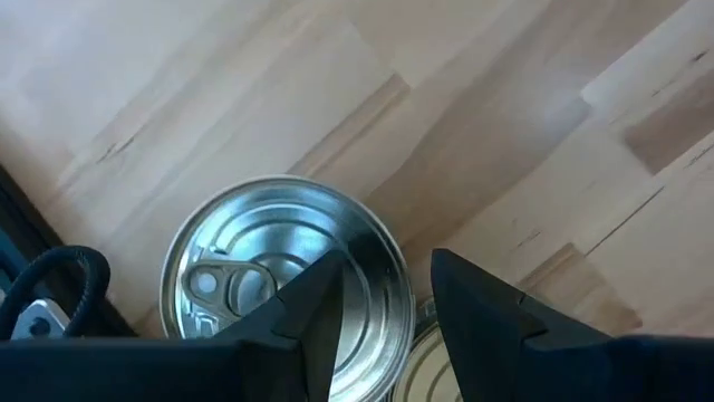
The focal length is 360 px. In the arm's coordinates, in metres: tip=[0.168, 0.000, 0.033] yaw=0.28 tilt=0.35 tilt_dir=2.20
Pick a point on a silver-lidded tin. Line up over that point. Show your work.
Silver-lidded tin: pixel (263, 229)
Spot straight below the gripper: (394, 261)
Offset right in the picture ≈ -0.043 m
Offset up in the picture ≈ 0.011 m
Picture right, in the arm's axes = (cos(yaw), sin(yaw)) = (cos(0.28), sin(0.28)) = (0.961, 0.276)
Picture up, in the arm's axes = (-sin(yaw), cos(yaw)) = (-0.276, 0.961)
Move = offset right * picture right + offset up * picture up = -0.043 * (0.961, 0.276) + 0.011 * (-0.276, 0.961) = (-0.044, -0.001) m
Goal = tip + move = (0.168, 0.000) + (-0.044, -0.001) = (0.124, -0.001) m
Length of the move = sqrt((-0.044)^2 + (-0.001)^2) = 0.044 m
Lined up before the move (within 0.02 m)? 0.044 >= 0.02, so no
